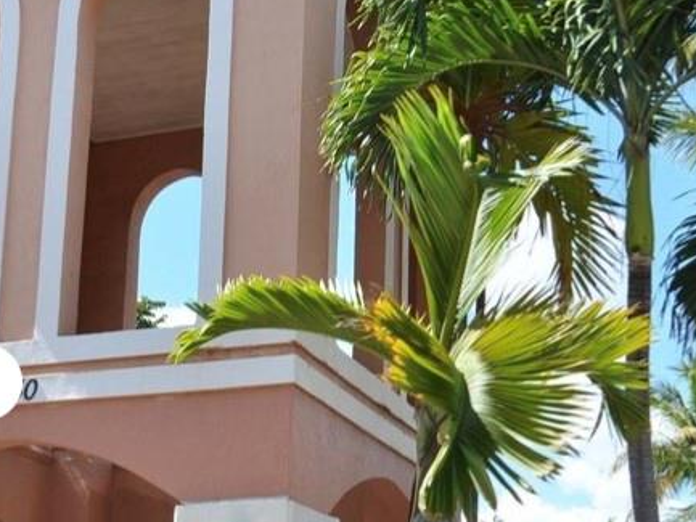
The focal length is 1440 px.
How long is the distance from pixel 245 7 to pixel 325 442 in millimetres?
3387

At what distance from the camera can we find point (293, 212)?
10.4 meters

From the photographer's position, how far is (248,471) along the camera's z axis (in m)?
9.87

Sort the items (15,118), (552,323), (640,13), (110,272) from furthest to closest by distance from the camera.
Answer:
(110,272), (15,118), (640,13), (552,323)

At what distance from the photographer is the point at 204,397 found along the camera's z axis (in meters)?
10.2

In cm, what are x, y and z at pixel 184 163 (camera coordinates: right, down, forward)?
(-176, -105, 1540)

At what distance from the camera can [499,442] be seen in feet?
23.6

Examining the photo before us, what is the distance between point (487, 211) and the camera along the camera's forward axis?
8.10m

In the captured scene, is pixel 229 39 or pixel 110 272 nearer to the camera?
pixel 229 39

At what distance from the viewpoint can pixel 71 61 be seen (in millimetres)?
11484

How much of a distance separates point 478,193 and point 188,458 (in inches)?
128

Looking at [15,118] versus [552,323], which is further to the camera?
[15,118]

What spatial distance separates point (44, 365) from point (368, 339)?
3.22 metres

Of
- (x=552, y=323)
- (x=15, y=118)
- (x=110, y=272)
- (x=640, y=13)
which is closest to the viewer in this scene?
(x=552, y=323)

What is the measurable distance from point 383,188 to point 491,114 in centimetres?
240

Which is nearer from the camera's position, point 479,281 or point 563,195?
point 479,281

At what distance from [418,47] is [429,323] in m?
2.51

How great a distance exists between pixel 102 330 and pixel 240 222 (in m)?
4.82

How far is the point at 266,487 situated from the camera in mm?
9746

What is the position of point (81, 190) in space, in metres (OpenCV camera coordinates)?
(-2.12, -0.56, 11.34)

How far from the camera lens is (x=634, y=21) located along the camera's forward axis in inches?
385

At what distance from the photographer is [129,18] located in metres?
13.5

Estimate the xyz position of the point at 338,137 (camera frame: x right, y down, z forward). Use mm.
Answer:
(-72, -860, 10075)
